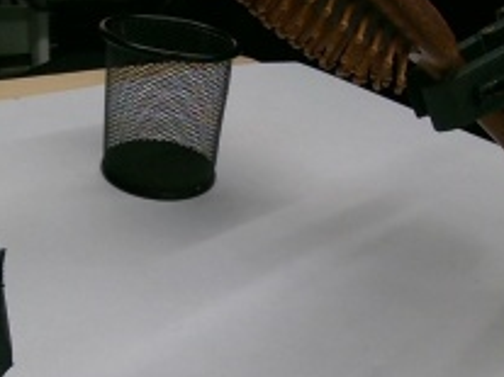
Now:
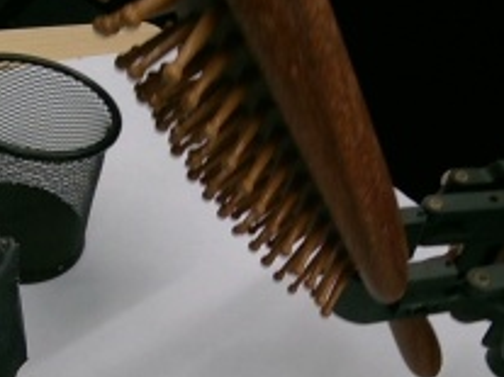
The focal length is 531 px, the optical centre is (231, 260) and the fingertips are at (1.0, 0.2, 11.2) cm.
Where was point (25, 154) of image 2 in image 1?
[172, 54]
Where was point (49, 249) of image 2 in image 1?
[188, 175]
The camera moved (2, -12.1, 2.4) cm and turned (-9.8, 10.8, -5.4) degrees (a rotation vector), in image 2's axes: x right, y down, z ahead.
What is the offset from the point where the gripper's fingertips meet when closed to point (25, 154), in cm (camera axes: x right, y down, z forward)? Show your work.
In image 1: (172, 54)
Lens distortion: small
With the camera's turn undone = (172, 54) rotated by (9.8, -10.8, 5.4) degrees = (84, -81)
Disparity in y = -81 - 154 = -235 px
Pixels from centre = -81 - 260 = -341 px
Depth = (focal length × move down - pixels from centre × move ahead) / disparity = (531 × (-12.1) - (-341) × 2.4) / (-235) = (-6425.1 - (-818.4)) / (-235) = -5606.7 / (-235) = 23.9 cm
Right of the camera = (x - centre x) × depth / focal length = (25 - 231) × 23.9 / 531 = -9.3 cm
Down from the camera = (y - centre y) × depth / focal length = (154 - 260) × 23.9 / 531 = -4.8 cm
From the fingertips = (right, down, depth) - fingertips = (-9.3, -4.8, 23.9) - (1.0, 0.2, 11.2) = (-10.3, -5.0, 12.7) cm
Would closing now pinch that exact spot? no
